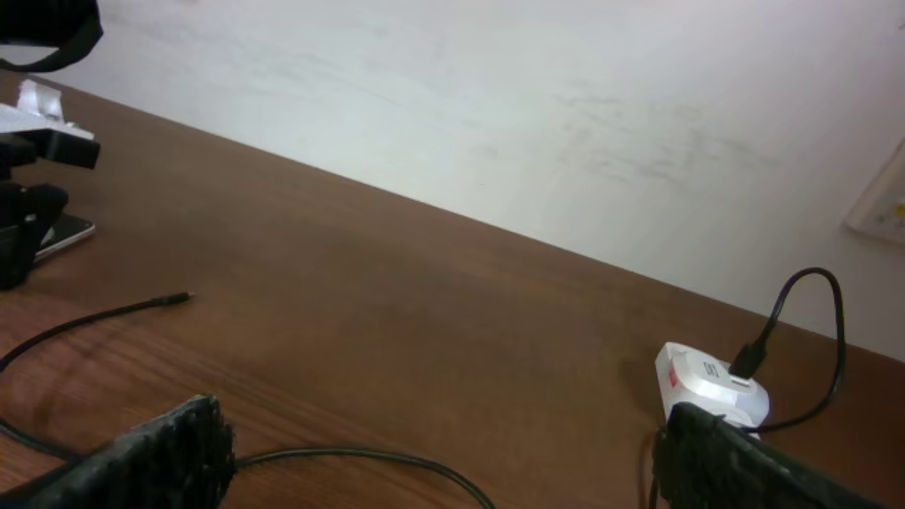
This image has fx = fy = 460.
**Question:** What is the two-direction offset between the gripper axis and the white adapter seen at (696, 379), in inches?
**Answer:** Shift 7.1 inches right and 6.0 inches down.

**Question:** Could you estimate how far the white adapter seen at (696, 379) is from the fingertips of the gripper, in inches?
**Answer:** That's about 12.1 inches.

